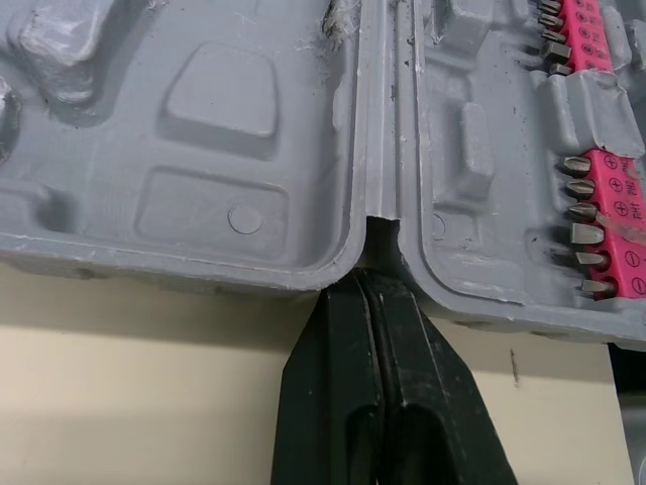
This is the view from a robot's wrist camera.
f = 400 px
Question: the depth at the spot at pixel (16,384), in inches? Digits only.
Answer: 3.1

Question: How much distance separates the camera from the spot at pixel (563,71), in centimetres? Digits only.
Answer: 13.6

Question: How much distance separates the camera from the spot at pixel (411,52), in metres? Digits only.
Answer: 0.106

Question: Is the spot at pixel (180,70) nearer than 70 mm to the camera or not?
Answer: No

